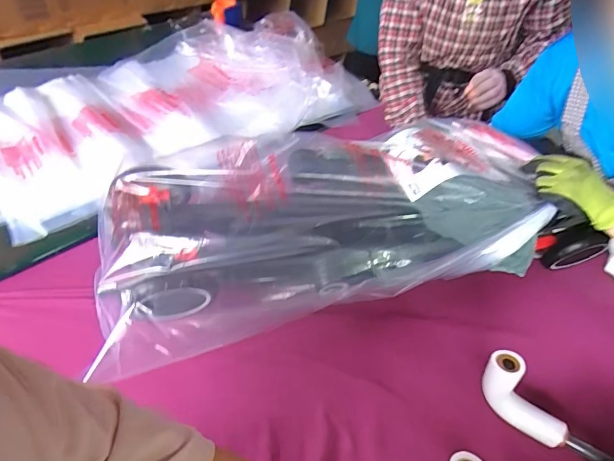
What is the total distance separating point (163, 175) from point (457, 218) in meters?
0.486

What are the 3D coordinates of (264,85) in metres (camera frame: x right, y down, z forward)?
(-0.107, -0.363, 1.014)

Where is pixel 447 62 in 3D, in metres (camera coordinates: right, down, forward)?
(0.348, -0.417, 0.999)

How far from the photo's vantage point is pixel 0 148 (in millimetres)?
889

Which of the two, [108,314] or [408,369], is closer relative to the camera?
[108,314]

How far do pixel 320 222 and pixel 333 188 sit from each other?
69 millimetres

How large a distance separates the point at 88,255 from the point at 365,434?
57.2 cm

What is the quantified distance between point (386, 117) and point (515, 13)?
0.360 metres

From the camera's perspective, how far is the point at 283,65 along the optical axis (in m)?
1.081

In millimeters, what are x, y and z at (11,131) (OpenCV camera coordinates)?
(-661, -221, 912)

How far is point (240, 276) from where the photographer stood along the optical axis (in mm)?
669

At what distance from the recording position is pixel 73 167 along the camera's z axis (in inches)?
34.43

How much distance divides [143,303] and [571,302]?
0.850 m

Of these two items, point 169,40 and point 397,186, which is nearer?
point 397,186

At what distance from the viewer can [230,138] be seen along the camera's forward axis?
649 mm

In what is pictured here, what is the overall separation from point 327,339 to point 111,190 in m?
0.448

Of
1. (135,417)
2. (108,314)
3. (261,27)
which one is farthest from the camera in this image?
(261,27)

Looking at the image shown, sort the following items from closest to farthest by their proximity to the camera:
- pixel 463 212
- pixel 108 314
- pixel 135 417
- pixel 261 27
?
pixel 135 417 → pixel 108 314 → pixel 463 212 → pixel 261 27

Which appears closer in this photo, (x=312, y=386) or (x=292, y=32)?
(x=312, y=386)

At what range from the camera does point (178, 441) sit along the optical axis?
28.0 centimetres

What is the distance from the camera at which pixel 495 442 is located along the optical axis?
2.072 ft

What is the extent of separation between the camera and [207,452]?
0.949 feet

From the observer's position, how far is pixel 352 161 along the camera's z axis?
0.754m
